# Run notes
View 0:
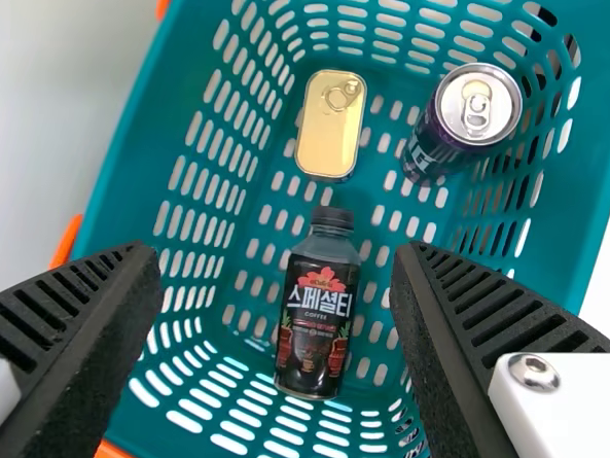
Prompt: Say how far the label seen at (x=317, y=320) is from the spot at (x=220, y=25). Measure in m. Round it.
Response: 0.24m

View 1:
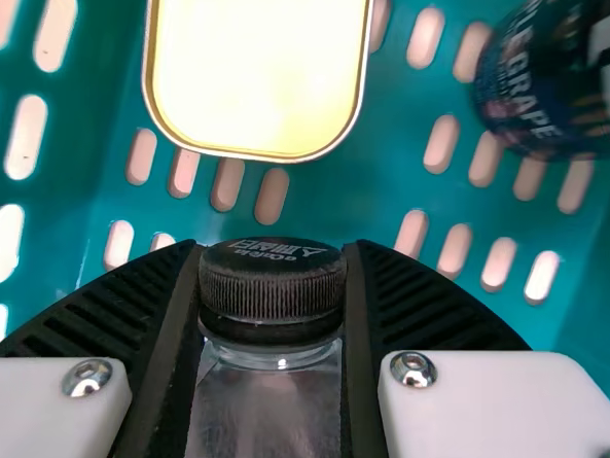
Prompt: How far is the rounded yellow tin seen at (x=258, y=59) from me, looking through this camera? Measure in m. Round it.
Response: 0.10m

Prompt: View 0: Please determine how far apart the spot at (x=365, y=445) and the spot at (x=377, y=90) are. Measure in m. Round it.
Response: 0.33m

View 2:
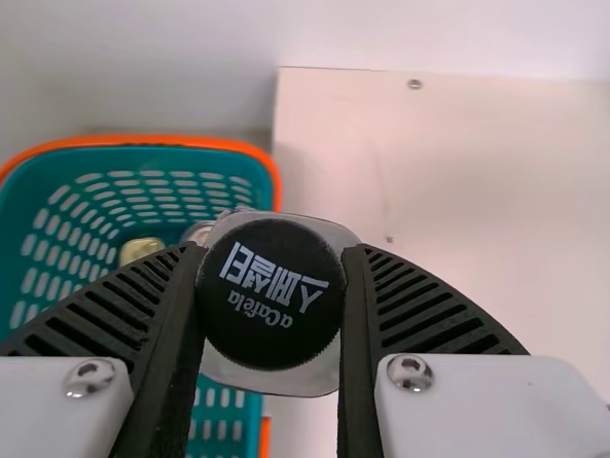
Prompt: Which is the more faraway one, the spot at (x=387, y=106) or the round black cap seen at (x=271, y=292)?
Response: the spot at (x=387, y=106)

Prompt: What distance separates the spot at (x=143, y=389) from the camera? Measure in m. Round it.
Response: 0.07m

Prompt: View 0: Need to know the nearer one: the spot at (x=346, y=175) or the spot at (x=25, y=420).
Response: the spot at (x=25, y=420)

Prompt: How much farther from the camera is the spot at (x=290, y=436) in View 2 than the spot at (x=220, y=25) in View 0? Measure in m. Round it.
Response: 0.09m

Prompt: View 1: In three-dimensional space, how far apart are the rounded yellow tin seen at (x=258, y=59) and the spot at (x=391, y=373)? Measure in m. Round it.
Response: 0.08m

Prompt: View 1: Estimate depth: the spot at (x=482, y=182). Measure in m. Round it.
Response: 0.15m

